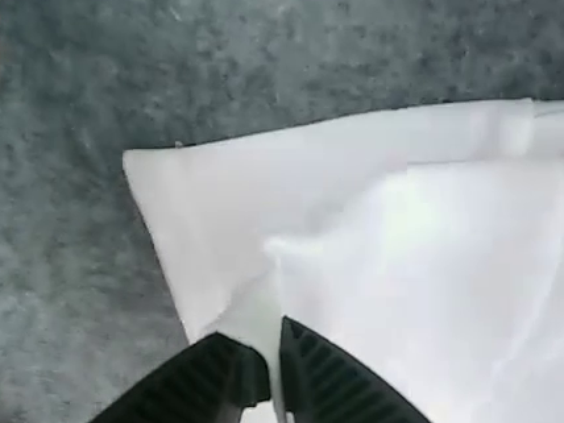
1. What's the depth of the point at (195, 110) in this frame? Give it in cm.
Depth: 15.2 centimeters.
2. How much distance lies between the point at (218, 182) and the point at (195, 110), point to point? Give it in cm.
Best guess: 1.9 centimeters.
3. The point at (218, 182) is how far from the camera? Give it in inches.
The point at (218, 182) sits about 6.0 inches away.
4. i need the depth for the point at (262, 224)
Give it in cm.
I'd estimate 15.4 centimeters.
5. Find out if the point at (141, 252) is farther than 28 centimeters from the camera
no
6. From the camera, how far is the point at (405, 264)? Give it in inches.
Roughly 6.0 inches.
